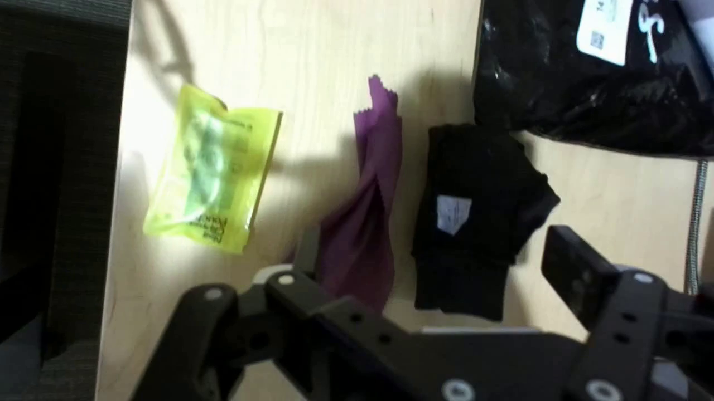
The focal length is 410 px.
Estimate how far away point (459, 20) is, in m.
0.316
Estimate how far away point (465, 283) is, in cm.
28.6
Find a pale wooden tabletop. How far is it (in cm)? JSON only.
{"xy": [312, 50], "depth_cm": 28.5}
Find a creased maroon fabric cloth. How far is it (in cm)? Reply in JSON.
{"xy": [360, 239], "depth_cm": 29.4}
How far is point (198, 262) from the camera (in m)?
0.273
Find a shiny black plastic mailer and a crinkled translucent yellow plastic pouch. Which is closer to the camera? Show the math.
Shiny black plastic mailer: at (585, 105), depth ≈ 30.8 cm
Crinkled translucent yellow plastic pouch: at (215, 179), depth ≈ 27.2 cm
Compare the depths: 27.2 < 30.8
Closer: crinkled translucent yellow plastic pouch
